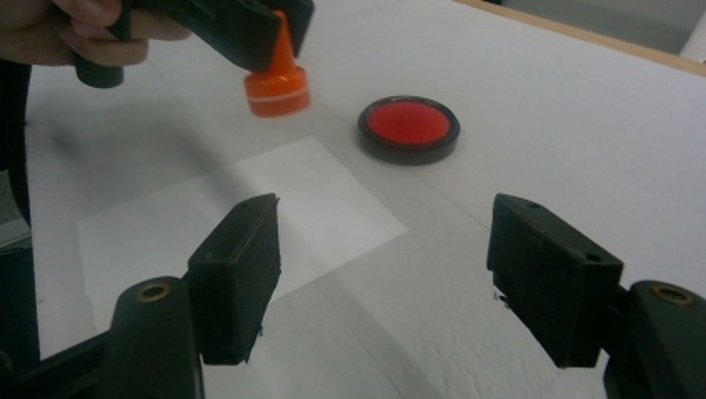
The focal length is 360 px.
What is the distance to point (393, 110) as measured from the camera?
25.7cm

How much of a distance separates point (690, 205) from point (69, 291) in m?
0.325

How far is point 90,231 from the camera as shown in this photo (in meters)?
0.193

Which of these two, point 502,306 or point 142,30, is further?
point 142,30

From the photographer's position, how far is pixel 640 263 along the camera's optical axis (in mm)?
174

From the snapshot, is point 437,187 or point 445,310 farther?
point 437,187

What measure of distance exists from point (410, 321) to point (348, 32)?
346mm

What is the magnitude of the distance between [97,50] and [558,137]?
285mm

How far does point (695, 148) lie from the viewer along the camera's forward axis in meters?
0.239

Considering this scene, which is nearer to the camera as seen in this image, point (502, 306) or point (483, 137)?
point (502, 306)

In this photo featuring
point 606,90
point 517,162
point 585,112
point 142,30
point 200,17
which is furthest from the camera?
point 606,90

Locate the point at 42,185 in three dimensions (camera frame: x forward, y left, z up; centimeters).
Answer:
(22.0, 19.0, 0.8)

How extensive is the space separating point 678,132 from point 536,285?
266mm

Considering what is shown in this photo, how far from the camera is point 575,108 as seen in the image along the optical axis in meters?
0.279

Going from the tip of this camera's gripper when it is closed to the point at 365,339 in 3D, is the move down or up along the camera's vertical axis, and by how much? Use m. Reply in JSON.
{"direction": "down", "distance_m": 0.051}

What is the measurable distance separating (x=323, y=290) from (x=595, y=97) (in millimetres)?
276

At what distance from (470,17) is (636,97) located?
0.714ft

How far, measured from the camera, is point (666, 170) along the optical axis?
22.4 cm

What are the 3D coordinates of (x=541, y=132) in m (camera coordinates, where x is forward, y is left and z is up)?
(0.257, -0.135, 0.048)

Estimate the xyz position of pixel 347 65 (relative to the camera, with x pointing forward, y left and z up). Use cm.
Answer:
(34.0, 0.5, 12.5)

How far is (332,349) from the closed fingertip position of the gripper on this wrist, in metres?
0.066

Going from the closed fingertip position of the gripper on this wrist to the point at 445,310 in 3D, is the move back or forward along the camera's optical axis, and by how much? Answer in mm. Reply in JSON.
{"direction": "forward", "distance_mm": 45}

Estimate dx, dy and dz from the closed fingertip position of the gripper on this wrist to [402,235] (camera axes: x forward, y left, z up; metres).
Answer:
(0.077, -0.017, -0.012)

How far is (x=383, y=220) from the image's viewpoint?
19.7cm

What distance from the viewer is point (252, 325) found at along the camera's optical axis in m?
0.076

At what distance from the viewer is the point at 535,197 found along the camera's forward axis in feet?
0.684

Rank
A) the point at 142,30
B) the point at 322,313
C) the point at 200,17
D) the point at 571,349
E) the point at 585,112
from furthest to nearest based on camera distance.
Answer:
1. the point at 585,112
2. the point at 142,30
3. the point at 322,313
4. the point at 200,17
5. the point at 571,349
